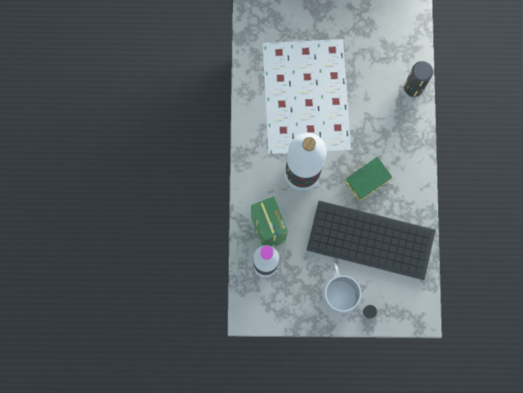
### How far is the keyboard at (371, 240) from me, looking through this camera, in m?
2.34

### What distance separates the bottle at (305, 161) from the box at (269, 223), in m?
0.17

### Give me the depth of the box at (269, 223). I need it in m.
2.18

